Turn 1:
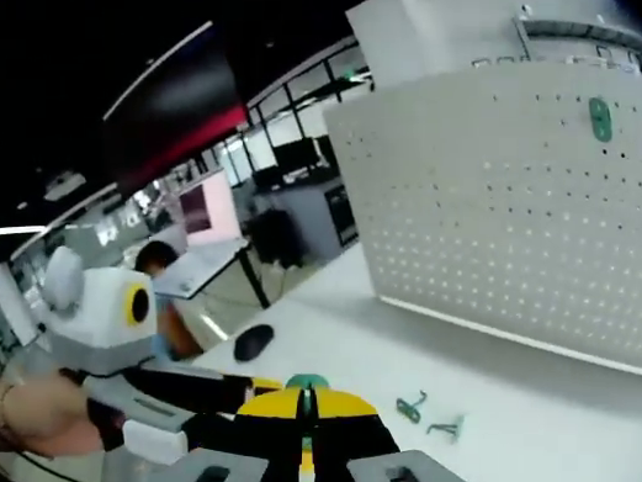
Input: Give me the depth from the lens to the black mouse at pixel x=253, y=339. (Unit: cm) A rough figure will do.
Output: 48 cm.
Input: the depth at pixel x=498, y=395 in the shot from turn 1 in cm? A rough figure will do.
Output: 24 cm.
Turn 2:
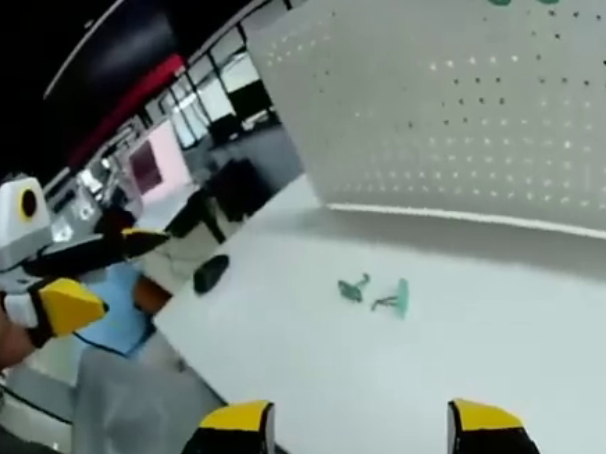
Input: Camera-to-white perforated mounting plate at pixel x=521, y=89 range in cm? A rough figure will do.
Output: 23 cm.
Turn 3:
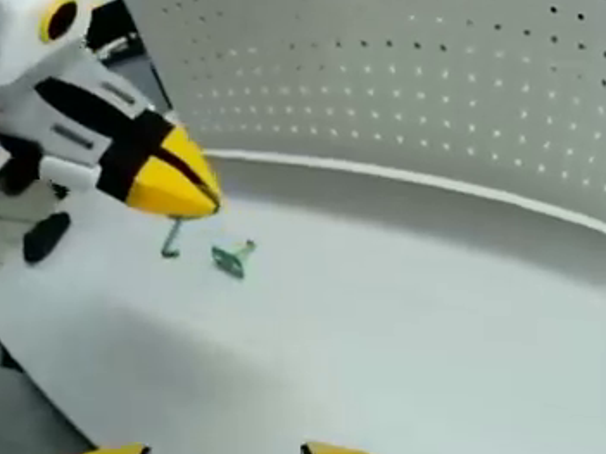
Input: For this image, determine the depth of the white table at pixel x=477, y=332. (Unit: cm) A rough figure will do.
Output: 25 cm.
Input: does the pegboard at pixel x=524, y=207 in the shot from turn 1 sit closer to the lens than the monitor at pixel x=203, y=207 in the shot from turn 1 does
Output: Yep.
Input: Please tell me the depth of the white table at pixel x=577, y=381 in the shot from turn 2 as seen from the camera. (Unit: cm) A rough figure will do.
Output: 14 cm.
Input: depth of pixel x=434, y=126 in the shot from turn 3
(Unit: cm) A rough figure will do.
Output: 34 cm.
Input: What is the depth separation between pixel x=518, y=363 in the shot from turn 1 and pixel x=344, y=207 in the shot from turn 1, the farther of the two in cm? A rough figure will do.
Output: 233 cm.
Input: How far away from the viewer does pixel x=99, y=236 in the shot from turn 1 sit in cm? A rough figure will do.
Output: 392 cm.
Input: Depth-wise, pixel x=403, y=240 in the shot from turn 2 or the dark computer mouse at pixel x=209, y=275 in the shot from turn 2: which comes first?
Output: Pixel x=403, y=240 in the shot from turn 2.
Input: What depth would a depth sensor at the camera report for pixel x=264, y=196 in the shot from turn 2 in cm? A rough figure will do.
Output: 295 cm.
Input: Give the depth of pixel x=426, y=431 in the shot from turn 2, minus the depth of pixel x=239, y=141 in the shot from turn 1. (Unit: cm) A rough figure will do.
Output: -492 cm.
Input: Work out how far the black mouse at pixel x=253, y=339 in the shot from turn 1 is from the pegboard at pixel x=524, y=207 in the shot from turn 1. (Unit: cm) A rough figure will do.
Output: 50 cm.
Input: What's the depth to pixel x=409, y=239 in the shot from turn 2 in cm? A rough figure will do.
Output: 41 cm.
